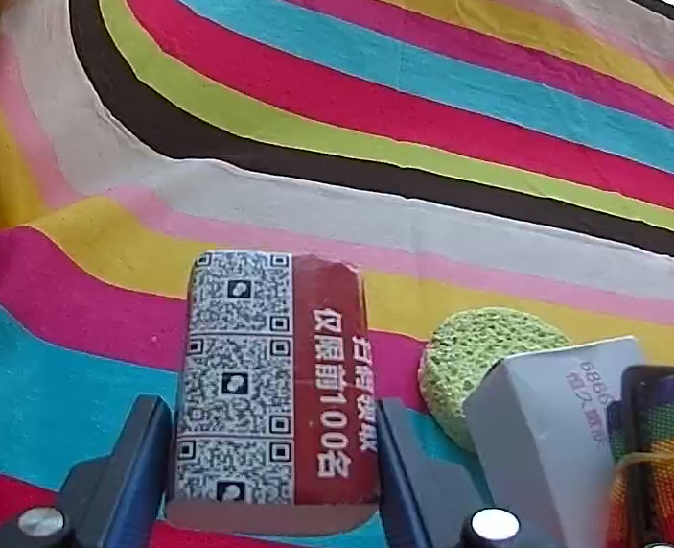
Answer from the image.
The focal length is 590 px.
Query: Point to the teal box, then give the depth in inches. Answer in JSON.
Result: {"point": null, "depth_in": null}
Query: Any striped cloth in view? Answer in JSON.
Result: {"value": true}
